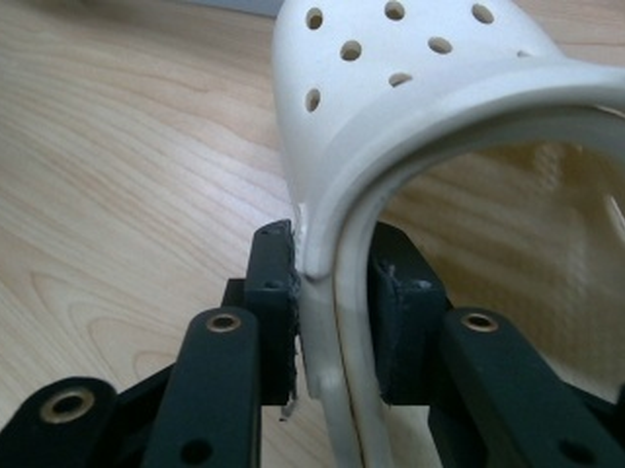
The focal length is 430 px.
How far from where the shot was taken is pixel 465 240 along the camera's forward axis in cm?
16.7

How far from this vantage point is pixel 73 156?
22.8 centimetres

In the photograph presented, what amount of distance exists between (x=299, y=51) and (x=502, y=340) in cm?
9.3

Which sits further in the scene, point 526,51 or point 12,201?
point 12,201

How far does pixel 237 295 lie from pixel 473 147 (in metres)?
0.052

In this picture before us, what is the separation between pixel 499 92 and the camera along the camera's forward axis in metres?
0.067

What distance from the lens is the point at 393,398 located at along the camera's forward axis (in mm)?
79

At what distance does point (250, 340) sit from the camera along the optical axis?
66mm

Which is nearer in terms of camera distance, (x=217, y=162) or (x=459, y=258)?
(x=459, y=258)

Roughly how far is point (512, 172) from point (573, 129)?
106mm

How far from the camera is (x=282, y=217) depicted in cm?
18.6

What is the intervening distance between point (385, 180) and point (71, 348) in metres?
0.169

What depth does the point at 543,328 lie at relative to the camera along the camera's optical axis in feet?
0.489

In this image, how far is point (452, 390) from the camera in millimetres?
70

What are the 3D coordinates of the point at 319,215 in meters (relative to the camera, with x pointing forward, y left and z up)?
(0.079, -0.001, 0.003)

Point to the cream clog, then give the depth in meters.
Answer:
[426, 125], 0.071 meters

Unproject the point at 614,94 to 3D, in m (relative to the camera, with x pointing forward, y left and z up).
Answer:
(0.068, -0.047, 0.022)

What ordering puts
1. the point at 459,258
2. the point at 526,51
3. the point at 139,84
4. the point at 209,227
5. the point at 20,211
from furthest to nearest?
1. the point at 139,84
2. the point at 20,211
3. the point at 209,227
4. the point at 459,258
5. the point at 526,51
